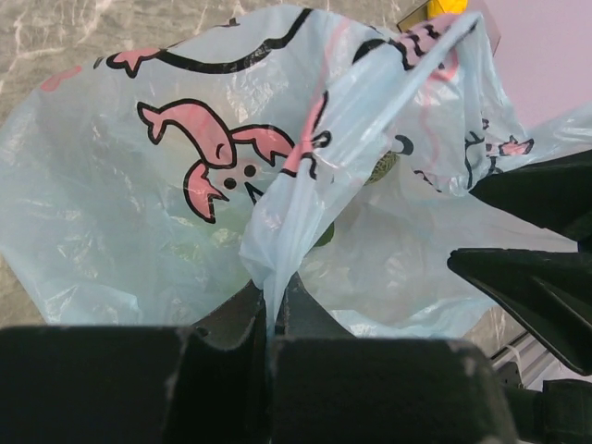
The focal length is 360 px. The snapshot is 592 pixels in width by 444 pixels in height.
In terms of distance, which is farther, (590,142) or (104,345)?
(590,142)

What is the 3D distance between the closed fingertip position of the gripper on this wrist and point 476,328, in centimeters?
48.4

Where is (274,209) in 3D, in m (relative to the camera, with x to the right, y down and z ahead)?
(-0.006, -0.005, 0.115)

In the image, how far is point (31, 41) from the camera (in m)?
0.24

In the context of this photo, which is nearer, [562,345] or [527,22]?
[562,345]

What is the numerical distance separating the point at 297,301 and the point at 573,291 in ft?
0.44

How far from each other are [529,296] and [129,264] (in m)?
0.22

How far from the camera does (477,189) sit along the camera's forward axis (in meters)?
0.22

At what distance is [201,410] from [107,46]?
1.013ft

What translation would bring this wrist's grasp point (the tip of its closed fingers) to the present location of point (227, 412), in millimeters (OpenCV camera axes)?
(-5, 12, -93)

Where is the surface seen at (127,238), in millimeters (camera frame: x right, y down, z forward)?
(-106, 9, 227)

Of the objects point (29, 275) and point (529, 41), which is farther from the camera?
point (529, 41)

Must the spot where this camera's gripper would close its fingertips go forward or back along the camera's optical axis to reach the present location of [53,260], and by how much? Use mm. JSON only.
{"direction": "forward", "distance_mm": 72}

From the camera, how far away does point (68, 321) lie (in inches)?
8.64

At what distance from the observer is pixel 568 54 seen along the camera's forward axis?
2.074 ft

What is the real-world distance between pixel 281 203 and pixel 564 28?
30.89 inches

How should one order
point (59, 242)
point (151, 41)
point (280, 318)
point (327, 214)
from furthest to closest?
point (151, 41)
point (59, 242)
point (327, 214)
point (280, 318)

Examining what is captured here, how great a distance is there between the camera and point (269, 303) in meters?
0.10

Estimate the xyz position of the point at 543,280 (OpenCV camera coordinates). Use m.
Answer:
(0.111, 0.025, 0.160)

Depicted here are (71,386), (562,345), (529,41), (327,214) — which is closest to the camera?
(71,386)

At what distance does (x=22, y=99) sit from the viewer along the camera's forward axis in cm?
23.2

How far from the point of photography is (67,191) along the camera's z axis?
8.86 inches

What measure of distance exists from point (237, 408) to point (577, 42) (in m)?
0.83

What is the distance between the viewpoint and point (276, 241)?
0.11 meters

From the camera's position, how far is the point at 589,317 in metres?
0.16

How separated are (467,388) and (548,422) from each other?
52.1 centimetres

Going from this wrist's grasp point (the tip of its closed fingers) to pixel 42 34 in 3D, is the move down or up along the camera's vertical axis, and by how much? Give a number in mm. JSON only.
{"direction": "up", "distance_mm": 149}
